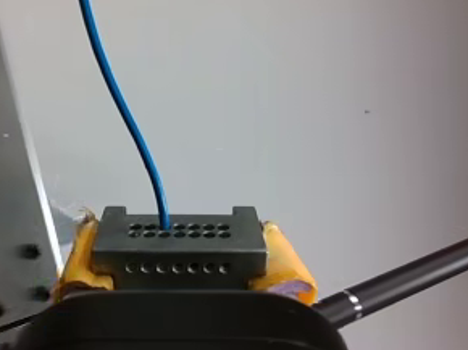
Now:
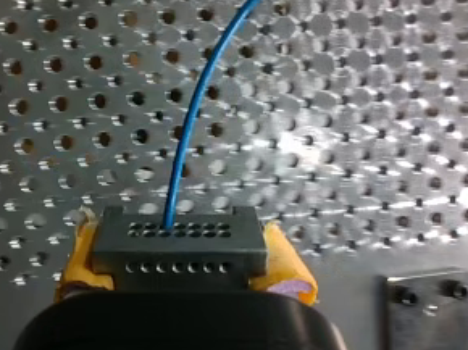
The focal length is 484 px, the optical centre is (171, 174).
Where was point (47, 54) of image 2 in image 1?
out of view
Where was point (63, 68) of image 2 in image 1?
out of view
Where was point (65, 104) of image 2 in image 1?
out of view
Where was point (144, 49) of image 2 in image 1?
out of view
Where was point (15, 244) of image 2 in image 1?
out of view
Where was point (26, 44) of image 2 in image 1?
out of view
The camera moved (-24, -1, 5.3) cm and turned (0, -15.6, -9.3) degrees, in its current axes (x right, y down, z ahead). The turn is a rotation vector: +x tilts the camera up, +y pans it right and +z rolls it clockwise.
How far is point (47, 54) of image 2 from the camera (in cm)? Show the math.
In image 1: out of view, so can't triangulate
Estimated depth ≈ 24.7 cm
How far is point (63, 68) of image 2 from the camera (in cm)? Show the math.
In image 1: out of view, so can't triangulate
Estimated depth ≈ 24.8 cm
